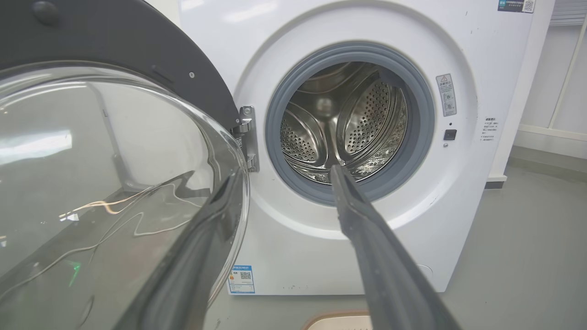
From the camera, how far is the white washing machine at [458, 192]? Tell me briefly.
19.3 inches.
Give an estimate of the distance between the white washing machine at [458, 192] and the surface at [428, 131]. Tell me briefly.
roughly 6.2 inches
how far is the surface at [503, 64] from the surface at [165, 86] in real life
Tell me briefly.
21.6 inches or so.
Compared with the surface at [524, 145], is the surface at [332, 121] farther from the camera?
No.
